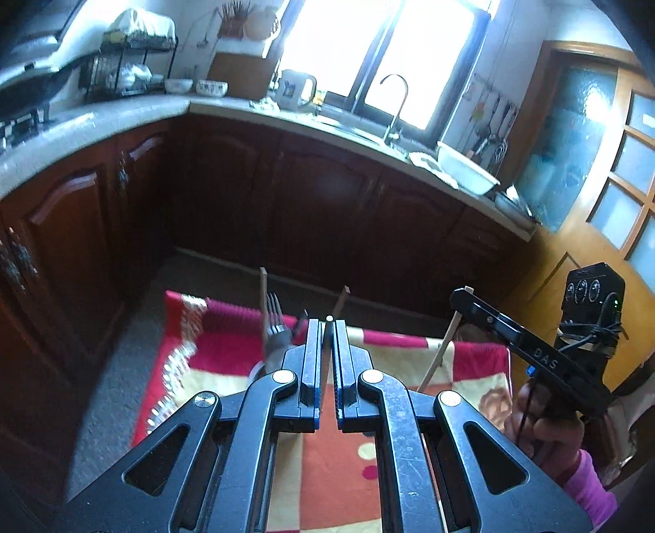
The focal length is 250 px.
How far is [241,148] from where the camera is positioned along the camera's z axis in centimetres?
85.5

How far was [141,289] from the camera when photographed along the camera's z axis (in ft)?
2.87

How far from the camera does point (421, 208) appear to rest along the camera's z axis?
99.0cm

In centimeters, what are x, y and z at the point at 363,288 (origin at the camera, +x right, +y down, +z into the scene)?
(20.3, 10.1, 128.5)

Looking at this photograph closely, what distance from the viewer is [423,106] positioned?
1235 millimetres

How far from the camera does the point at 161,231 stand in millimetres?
949

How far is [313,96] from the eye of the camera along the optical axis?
1077 mm

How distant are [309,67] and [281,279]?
1.27 meters

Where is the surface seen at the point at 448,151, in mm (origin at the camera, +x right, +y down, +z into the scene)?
(567, -537, 966)

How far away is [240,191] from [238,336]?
74.3cm

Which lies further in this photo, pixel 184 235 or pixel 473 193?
pixel 184 235

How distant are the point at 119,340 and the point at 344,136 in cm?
115.8

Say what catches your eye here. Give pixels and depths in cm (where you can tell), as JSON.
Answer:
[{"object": "checked blanket", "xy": [229, 349], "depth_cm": 39.7}, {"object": "chopstick", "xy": [326, 353]}]

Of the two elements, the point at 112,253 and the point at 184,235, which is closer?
the point at 112,253

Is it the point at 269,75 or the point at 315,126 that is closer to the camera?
the point at 315,126

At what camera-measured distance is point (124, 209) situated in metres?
0.61

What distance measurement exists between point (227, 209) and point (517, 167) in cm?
175.0

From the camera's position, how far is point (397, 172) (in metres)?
0.90
